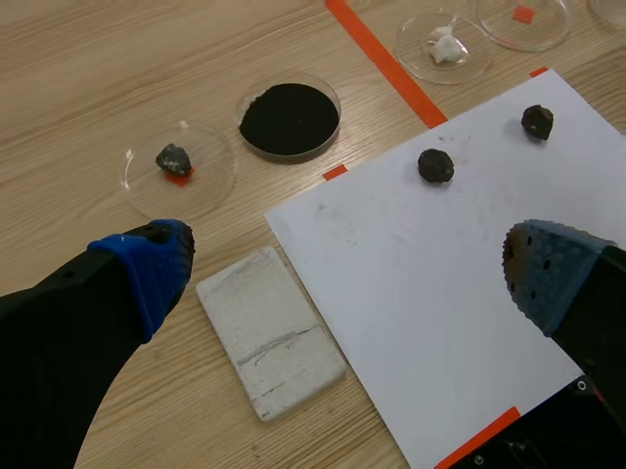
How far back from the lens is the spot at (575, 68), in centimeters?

Around 35.1 cm.

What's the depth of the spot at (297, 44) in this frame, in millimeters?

The depth is 366 mm.

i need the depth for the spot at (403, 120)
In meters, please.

Its depth is about 0.329 m.

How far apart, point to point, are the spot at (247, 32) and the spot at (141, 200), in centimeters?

About 19.9 cm apart.

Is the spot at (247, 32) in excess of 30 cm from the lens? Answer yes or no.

Yes.

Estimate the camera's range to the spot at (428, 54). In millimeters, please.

Looks like 357 mm.

